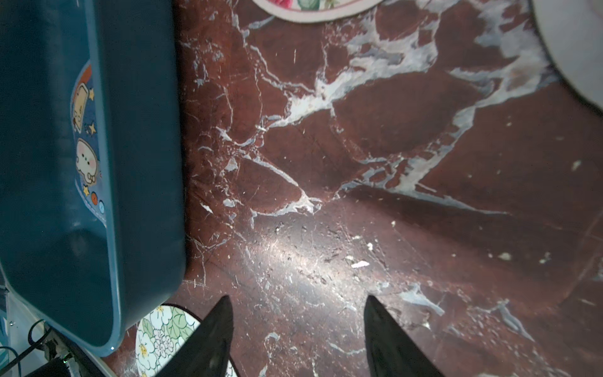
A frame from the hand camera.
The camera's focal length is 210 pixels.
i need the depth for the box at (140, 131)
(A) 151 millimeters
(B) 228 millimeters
A

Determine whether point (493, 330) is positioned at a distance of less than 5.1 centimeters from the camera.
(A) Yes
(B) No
B

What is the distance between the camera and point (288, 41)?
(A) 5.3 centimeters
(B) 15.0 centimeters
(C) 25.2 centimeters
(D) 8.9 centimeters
B

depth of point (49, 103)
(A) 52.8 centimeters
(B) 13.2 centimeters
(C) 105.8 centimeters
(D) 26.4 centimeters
D

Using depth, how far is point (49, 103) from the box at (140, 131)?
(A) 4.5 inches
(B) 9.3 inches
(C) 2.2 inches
B

